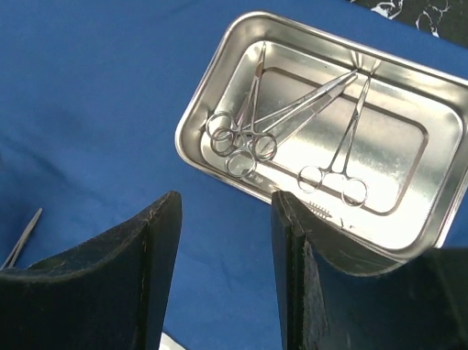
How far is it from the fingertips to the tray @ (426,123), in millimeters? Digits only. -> 255
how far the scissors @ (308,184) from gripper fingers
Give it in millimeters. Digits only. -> 203
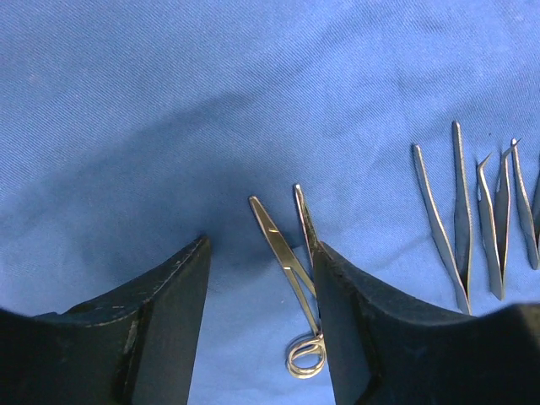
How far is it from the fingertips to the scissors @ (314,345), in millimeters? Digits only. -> 88
